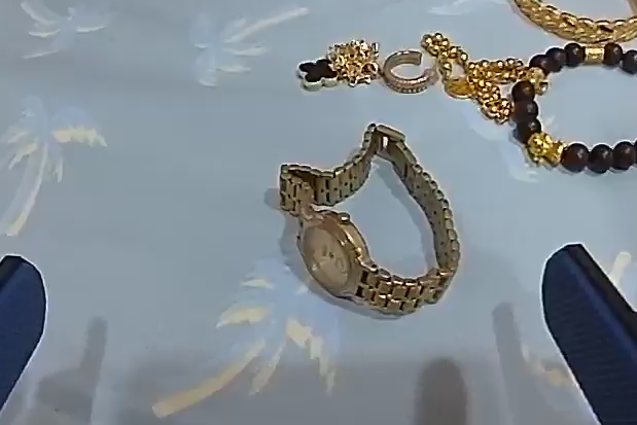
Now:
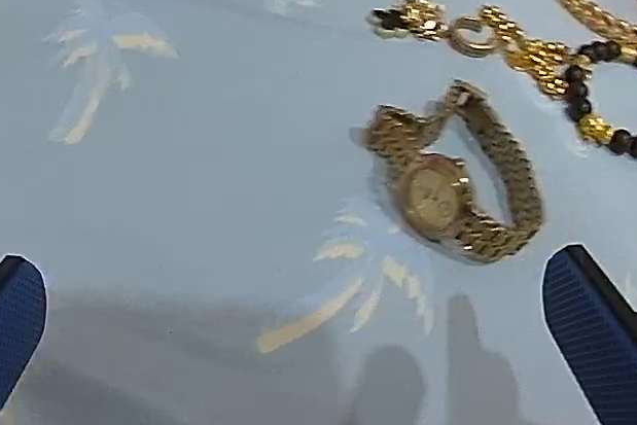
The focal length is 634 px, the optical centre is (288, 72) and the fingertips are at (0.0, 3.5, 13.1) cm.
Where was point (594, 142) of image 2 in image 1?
[545, 163]
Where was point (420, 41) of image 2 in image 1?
[351, 87]
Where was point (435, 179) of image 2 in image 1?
[327, 238]
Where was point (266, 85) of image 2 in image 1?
[185, 159]
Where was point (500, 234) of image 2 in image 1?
[401, 286]
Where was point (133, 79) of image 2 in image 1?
[66, 171]
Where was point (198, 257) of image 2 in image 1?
[108, 330]
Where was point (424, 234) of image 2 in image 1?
[333, 292]
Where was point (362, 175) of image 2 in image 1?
[274, 237]
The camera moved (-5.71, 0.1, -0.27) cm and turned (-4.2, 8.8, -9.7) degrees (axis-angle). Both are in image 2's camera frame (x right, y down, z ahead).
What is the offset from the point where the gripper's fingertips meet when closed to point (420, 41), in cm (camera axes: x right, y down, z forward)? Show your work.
Same point in image 1: (351, 87)
Lens distortion: small
Corrected for the turn = (351, 87) rotated by (4.2, -8.8, 9.7) degrees = (254, 43)
Disparity in x = 254 - 420 = -166 px
Pixels from centre = 254 - 288 = -34 px
Depth = (focal length · move right - pixels from centre · move ahead) / disparity = (634 · (-5.71) - (-34) · (-0.27)) / (-166) = (-3620.14 - 9.18) / (-166) = -3629.32 / (-166) = 21.9 cm
Right of the camera = (x - centre x) · depth / focal length = (420 - 288) · 21.9 / 634 = 4.6 cm
Down from the camera = (y - centre y) · depth / focal length = (41 - 72) · 21.9 / 634 = -1.1 cm
Offset = (right, down, depth) - fingertips = (4.6, -1.1, 21.9) - (0.0, 3.5, 13.1) = (4.6, -4.6, 8.8) cm
Would the fingertips close on that exact spot? no
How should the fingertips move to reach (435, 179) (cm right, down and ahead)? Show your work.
Same point in image 1: (327, 238)
Lens distortion: small
Corrected for the turn = (327, 238) rotated by (4.2, -8.8, 9.7) degrees = (206, 186)
Disparity in x = 206 - 435 = -229 px
Pixels from centre = 206 - 288 = -82 px
Depth = (focal length · move right - pixels from centre · move ahead) / disparity = (634 · (-5.71) - (-82) · (-0.27)) / (-229) = (-3620.14 - 22.14) / (-229) = -3642.28 / (-229) = 15.9 cm
Right of the camera ≈ 3.8 cm
Down from the camera ≈ 2.8 cm
Offset = (right, down, depth) - fingertips = (3.8, 2.8, 15.9) - (0.0, 3.5, 13.1) = (3.8, -0.7, 2.8) cm
Would the fingertips close on that exact spot? no
